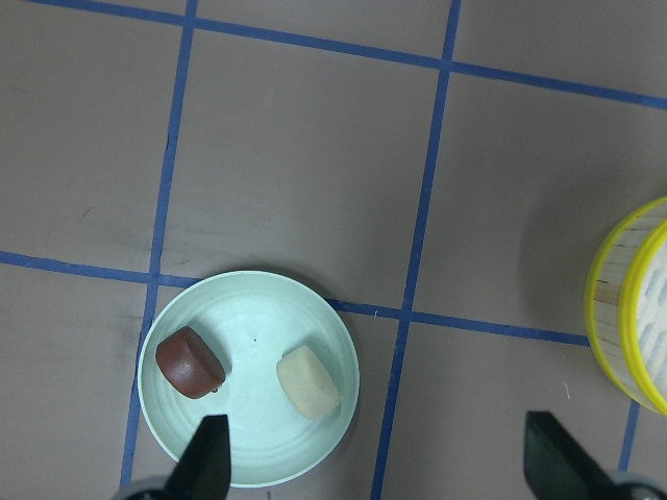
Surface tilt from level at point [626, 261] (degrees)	89
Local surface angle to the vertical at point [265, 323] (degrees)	90
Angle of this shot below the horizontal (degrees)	87
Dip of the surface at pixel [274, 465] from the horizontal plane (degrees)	47
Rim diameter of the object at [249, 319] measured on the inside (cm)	19.1
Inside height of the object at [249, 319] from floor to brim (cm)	2.3
